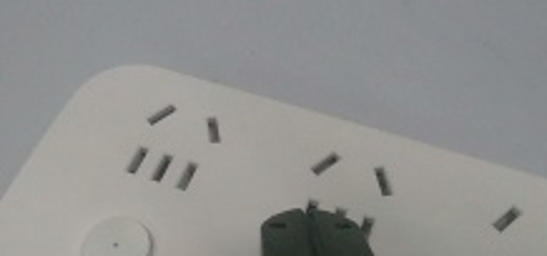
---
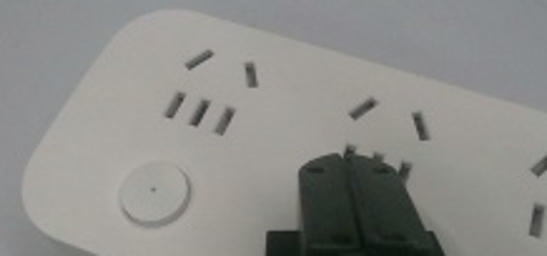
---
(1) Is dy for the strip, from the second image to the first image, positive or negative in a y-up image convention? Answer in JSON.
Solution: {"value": "negative"}
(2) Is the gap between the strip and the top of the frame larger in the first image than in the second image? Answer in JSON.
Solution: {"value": "yes"}
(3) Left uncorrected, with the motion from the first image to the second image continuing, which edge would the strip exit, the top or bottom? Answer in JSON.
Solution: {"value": "top"}
